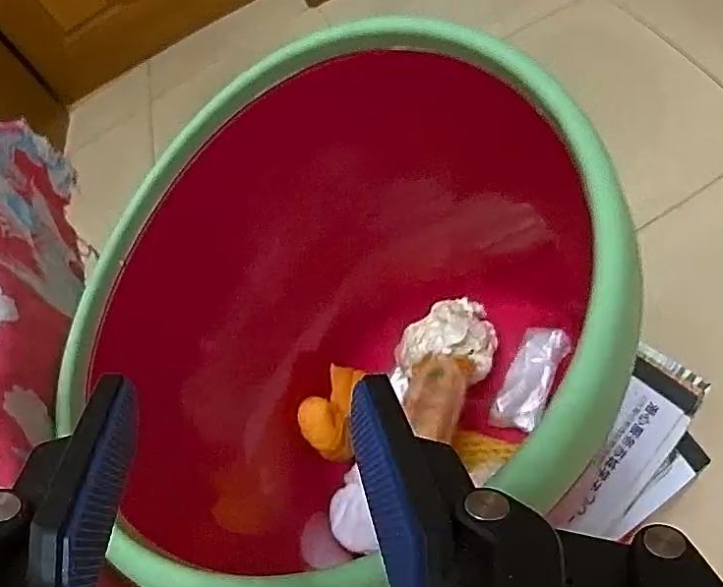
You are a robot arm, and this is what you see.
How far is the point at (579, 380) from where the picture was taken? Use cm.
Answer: 15.5 cm
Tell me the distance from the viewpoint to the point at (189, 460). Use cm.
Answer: 29.9 cm
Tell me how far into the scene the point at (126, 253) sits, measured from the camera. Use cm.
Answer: 29.0 cm
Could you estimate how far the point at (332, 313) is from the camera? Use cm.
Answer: 40.9 cm
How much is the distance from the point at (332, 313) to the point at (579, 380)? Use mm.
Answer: 266 mm
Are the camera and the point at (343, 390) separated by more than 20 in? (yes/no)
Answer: no
